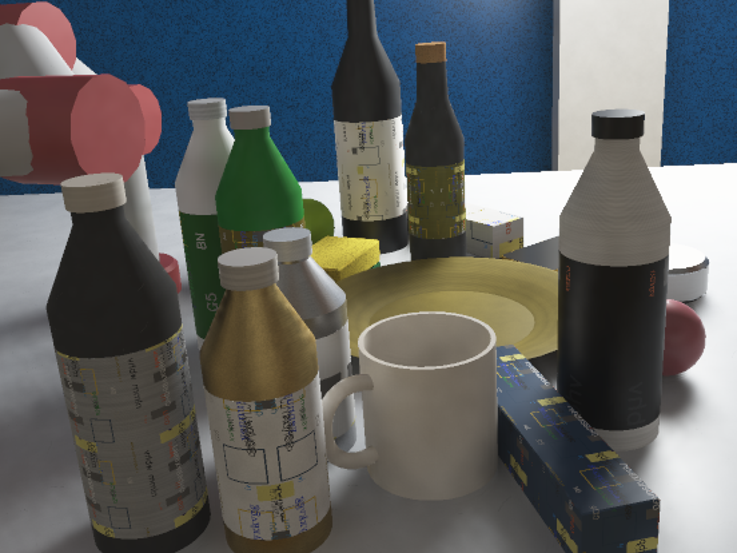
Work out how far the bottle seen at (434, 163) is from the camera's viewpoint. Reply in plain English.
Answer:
The distance from the camera to the bottle seen at (434, 163) is 80.5 cm.
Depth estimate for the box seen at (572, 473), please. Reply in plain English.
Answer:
The camera is separated from the box seen at (572, 473) by 43.7 cm.
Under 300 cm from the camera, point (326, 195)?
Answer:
Yes.
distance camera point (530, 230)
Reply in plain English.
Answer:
Point (530, 230) lies at roughly 97.2 cm from the camera.
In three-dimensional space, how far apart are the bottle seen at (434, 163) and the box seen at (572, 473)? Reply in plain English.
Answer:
Going straight from the bottle seen at (434, 163) to the box seen at (572, 473) covers 42.9 cm.
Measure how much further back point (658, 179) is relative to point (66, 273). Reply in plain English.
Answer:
Taking point (66, 273) as the reference, point (658, 179) is farther away by 74.9 cm.
